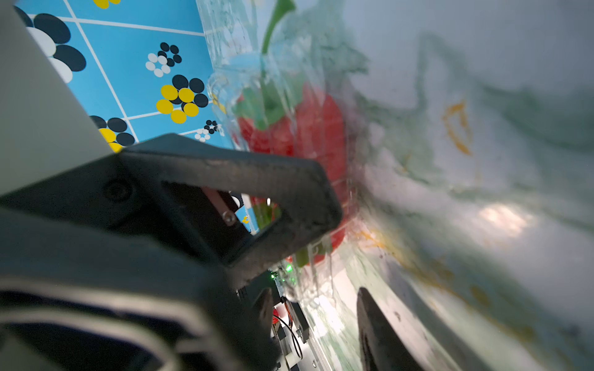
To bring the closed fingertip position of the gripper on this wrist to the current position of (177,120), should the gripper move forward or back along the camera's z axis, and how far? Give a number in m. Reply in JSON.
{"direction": "forward", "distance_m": 0.354}

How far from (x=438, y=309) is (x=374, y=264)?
0.029m

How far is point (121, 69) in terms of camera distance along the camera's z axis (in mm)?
364

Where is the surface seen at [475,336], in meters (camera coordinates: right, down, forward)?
(0.051, 0.044, 0.063)

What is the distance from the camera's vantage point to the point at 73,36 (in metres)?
0.320

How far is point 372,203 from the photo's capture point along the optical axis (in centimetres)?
8.7

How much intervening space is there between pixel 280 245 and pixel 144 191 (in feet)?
0.201

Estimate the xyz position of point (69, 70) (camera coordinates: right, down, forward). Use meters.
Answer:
(-0.386, -0.167, 0.335)

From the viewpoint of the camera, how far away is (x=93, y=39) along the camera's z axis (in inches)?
13.06

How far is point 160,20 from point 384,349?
1.676 ft

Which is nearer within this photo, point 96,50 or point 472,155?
point 472,155

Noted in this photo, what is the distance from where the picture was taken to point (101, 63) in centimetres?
34.9

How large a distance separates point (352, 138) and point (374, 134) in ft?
0.042

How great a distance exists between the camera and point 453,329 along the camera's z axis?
6.9 cm

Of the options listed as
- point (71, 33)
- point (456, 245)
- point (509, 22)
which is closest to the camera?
point (509, 22)

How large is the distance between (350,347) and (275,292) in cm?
25.7

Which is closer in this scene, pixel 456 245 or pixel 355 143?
pixel 456 245

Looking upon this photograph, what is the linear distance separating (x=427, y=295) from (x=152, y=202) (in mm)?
110

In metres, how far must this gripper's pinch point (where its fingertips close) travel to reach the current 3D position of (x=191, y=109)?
0.481

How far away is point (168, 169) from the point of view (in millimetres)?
66

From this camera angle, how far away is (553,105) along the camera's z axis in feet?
0.121

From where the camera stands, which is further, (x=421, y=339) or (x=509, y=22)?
(x=421, y=339)

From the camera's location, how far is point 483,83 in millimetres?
45

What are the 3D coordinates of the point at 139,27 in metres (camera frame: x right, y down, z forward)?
(-0.287, -0.244, 0.350)

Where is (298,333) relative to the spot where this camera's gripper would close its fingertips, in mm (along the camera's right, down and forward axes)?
(-16, 180, 242)

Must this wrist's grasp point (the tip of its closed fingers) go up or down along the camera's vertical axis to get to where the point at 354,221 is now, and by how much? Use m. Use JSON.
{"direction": "up", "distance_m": 0.033}

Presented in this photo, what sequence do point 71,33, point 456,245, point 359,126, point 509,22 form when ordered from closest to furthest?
point 509,22, point 456,245, point 359,126, point 71,33
